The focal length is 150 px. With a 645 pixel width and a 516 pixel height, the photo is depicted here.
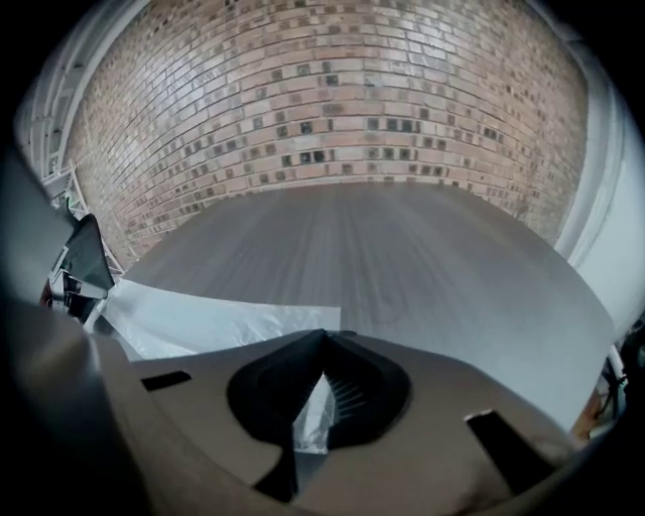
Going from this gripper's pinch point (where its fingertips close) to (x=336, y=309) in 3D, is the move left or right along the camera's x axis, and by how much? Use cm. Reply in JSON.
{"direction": "right", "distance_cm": 2.0}

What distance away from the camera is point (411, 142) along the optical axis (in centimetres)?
48.7

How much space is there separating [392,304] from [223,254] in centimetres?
28.3

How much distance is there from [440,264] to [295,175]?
620 mm

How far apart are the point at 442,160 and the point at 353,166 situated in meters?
0.420

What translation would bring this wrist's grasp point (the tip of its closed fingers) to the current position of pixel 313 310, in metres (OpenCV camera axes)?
(-0.002, 0.005, 0.042)

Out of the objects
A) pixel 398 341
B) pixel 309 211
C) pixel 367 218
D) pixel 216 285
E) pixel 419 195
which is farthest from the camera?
pixel 419 195

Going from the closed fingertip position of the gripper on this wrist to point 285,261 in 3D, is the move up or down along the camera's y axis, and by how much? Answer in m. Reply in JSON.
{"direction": "up", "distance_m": 0.042}

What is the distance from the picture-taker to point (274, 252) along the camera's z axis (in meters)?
0.239

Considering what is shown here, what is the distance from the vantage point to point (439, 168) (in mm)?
531

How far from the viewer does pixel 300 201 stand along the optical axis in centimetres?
44.4

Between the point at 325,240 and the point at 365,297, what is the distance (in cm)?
12.7

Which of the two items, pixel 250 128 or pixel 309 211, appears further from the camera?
pixel 250 128

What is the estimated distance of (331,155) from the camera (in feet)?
1.808

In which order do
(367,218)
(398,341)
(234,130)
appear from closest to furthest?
(398,341)
(367,218)
(234,130)

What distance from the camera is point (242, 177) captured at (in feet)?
1.999

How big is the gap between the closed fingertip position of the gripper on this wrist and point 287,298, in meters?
0.067

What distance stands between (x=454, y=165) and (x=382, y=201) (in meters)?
0.531

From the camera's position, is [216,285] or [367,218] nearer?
[216,285]

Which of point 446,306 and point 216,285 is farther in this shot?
point 216,285

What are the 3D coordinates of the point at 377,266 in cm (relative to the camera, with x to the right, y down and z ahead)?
(7.1, 1.6, 19.2)

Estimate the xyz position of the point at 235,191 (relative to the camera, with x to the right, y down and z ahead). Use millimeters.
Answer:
(-428, -305, 651)

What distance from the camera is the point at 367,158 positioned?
1.801 ft

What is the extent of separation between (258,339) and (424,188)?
2.155 feet

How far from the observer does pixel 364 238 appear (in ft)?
0.813

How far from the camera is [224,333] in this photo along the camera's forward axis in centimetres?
13.2

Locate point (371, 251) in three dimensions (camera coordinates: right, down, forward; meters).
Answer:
(0.072, -0.004, 0.218)
